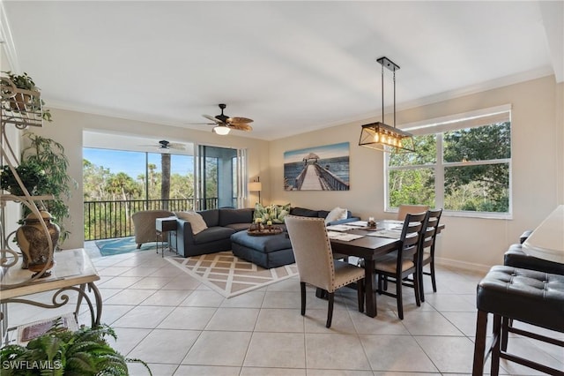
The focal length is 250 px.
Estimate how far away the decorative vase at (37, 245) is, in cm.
113.2
